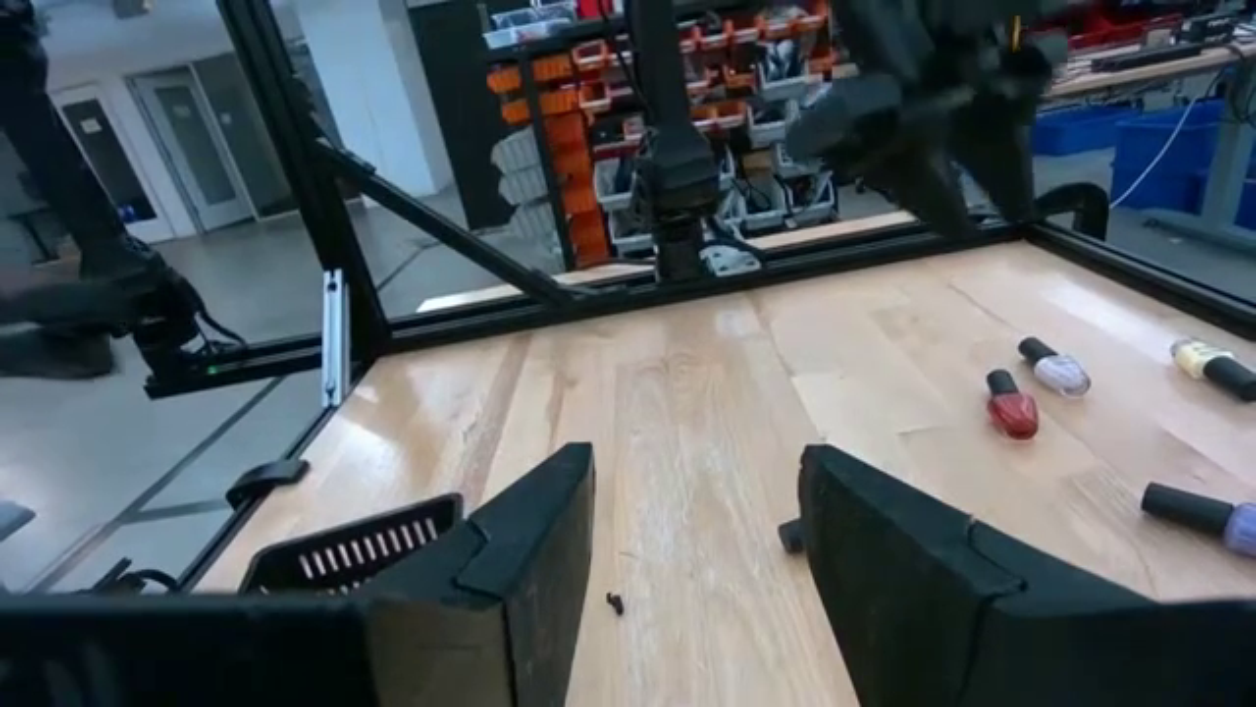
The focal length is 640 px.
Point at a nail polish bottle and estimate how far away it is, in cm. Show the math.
Pixel: (1056, 370)
Edges: (1019, 347), (1088, 389)
Apparent size = sqrt((1088 - 1019)^2 + (389 - 347)^2) = 81 px
Actual size ≈ 5.8 cm
Distance from the camera = focal length * actual size / apparent size = 640 * 5.8 / 81 = 45.8 cm
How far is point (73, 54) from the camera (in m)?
4.35
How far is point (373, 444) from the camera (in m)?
0.54
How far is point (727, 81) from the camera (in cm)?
207.8
